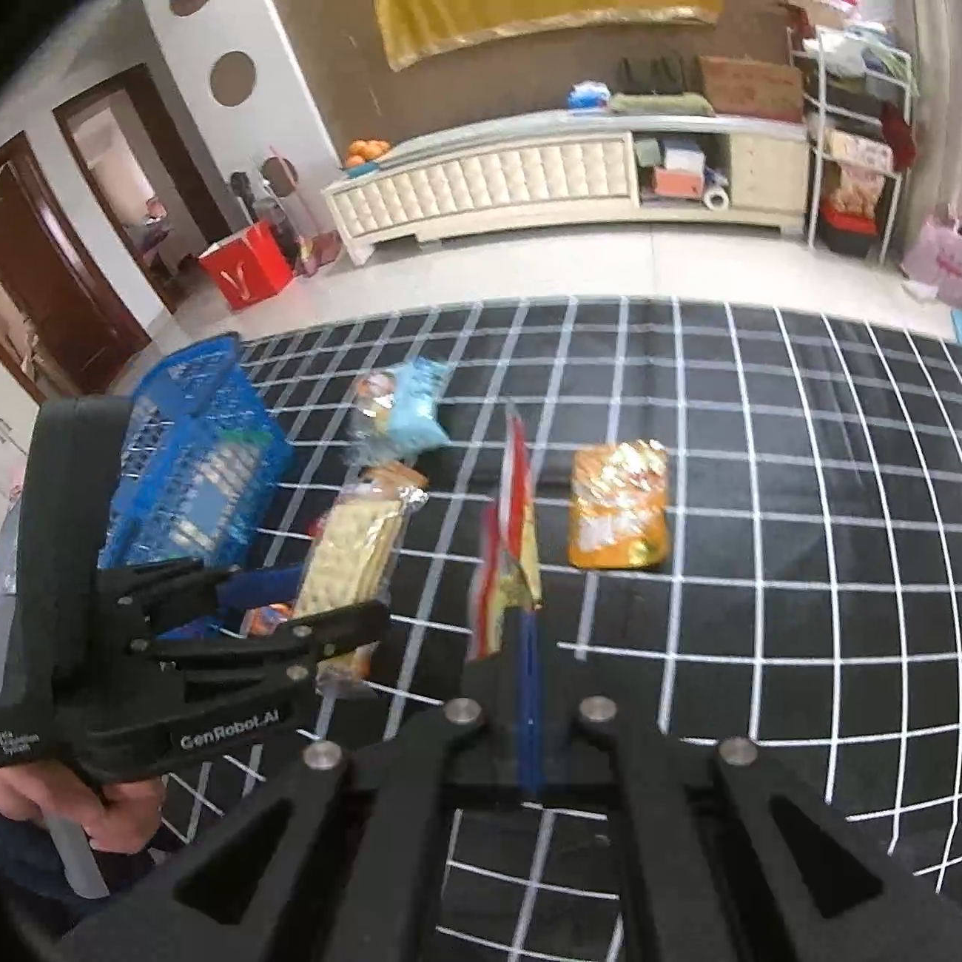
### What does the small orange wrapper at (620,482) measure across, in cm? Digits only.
6.3

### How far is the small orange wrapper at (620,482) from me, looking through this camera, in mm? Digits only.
300

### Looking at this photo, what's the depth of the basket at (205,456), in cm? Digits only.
27.5

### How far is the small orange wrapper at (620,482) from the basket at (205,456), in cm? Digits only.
30.3

